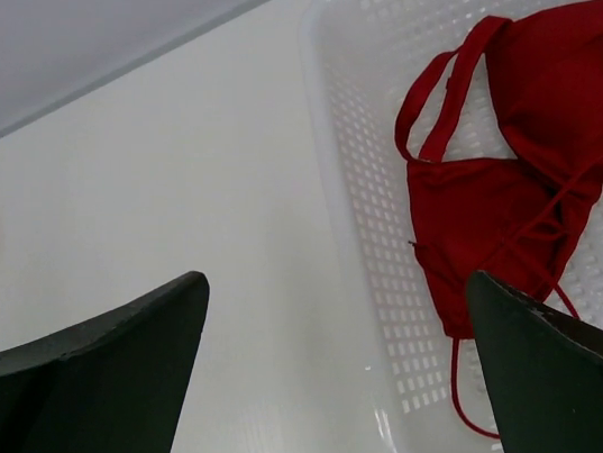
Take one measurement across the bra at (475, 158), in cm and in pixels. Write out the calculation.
Real span ~ 16.4 cm
Endpoints: (398, 117), (587, 220)
Apparent span = sqrt((587 - 398)**2 + (220 - 117)**2) = 215 px
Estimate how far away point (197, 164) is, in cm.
46.1
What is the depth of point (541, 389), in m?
0.095
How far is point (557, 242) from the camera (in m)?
0.297
